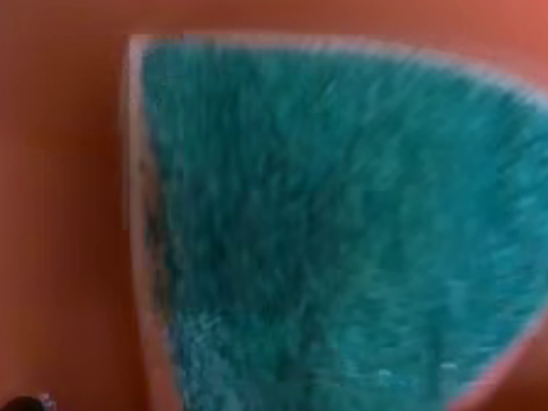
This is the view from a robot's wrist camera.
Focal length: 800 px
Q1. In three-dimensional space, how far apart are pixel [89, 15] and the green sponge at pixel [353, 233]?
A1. 4.6 centimeters

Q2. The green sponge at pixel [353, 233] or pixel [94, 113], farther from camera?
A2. Pixel [94, 113]

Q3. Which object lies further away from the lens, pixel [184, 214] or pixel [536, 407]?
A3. Pixel [536, 407]

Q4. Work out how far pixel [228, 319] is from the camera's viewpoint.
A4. 8.3 centimeters

